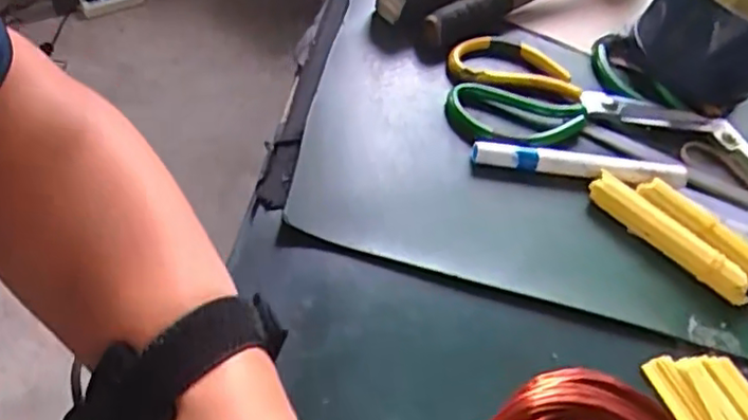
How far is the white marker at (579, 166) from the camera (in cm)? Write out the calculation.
Opposite edges: (472, 151), (687, 179)
True size parallel to the image plane ≈ 14.8 cm
Apparent size = √((687 − 472)² + (179 − 151)²) = 217 px
Focal length ≈ 670 px
Distance from the camera = focal length × true size / apparent size = 670 × 14.8 / 217 = 45.7 cm
